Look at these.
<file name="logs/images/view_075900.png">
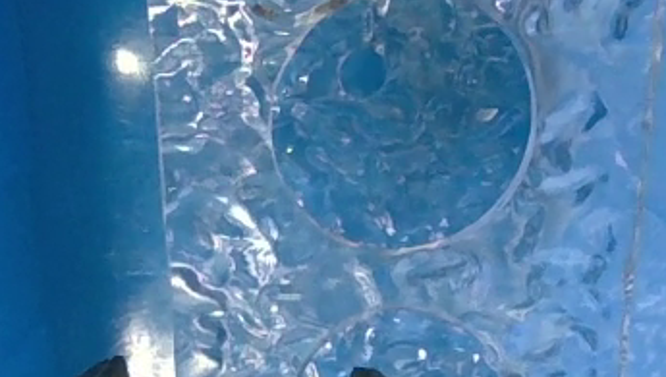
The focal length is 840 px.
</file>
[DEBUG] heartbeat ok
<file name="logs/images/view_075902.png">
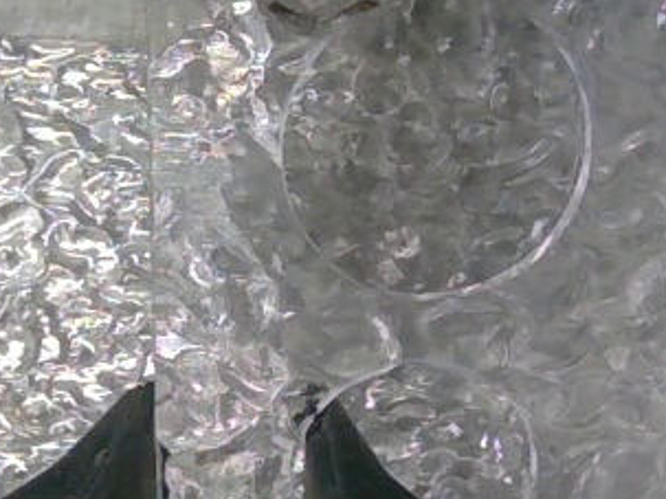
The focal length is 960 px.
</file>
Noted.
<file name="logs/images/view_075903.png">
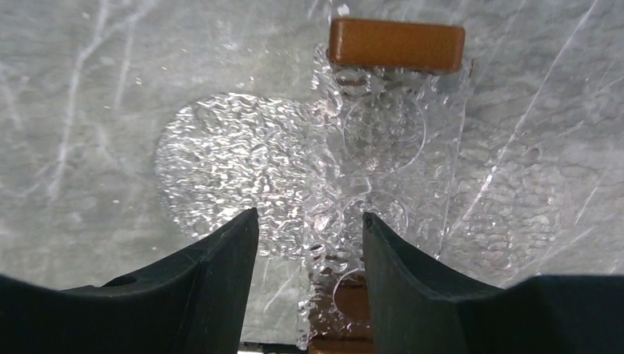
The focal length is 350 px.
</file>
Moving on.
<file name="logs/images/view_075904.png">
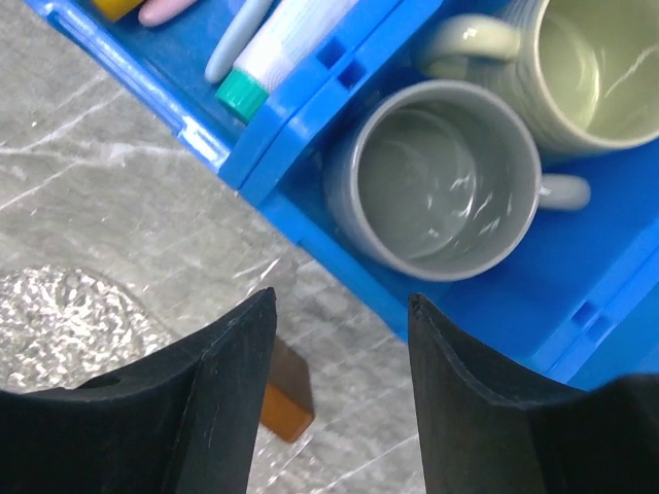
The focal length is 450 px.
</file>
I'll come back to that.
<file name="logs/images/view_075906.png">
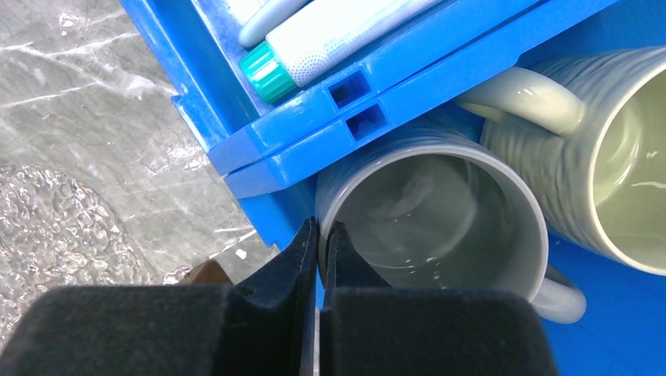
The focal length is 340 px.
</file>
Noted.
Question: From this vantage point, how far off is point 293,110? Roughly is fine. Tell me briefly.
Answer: Looking through the camera, point 293,110 is about 97 mm away.

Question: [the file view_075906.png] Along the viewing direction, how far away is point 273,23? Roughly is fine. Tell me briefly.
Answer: Point 273,23 is at a depth of 182 mm.

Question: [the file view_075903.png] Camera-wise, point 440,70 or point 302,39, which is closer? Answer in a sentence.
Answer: Between point 440,70 and point 302,39, the one that comes first in depth is point 440,70.

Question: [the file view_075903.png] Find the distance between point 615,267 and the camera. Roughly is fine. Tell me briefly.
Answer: The range from the camera to point 615,267 is 258 mm.

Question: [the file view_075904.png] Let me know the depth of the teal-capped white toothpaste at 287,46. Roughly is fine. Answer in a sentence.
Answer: As far as I can tell, the teal-capped white toothpaste at 287,46 is 239 mm from the camera.

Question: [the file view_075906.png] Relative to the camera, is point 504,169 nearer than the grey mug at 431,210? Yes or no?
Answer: Yes.

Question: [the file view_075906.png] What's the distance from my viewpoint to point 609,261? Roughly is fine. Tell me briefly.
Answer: Point 609,261 appears at a camera distance of 175 mm.

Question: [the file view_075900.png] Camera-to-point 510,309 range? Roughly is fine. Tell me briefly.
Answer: Point 510,309 is at a depth of 136 mm.

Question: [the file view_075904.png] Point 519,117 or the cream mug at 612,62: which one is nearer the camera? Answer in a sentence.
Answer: Of point 519,117 and the cream mug at 612,62, nearest the camera position is point 519,117.

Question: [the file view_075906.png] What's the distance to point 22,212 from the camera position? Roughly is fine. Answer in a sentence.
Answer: From where the picture was taken, point 22,212 is about 214 mm away.

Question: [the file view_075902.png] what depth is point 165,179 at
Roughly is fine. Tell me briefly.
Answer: The camera sees point 165,179 at a depth of 124 mm.

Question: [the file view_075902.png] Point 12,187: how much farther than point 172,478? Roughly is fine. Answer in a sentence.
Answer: Point 12,187 is more remote from the camera than point 172,478 by 56 mm.

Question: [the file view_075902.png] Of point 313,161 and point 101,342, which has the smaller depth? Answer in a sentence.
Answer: From the camera's viewpoint, the closer of point 313,161 and point 101,342 is point 313,161.

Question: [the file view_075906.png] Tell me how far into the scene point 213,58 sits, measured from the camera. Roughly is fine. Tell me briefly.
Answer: The range from the camera to point 213,58 is 185 mm.

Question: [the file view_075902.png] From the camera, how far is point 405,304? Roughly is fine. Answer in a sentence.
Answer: From where the picture was taken, point 405,304 is about 132 mm away.

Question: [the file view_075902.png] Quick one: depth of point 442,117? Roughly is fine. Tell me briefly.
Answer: In camera coordinates, point 442,117 has a depth of 125 mm.

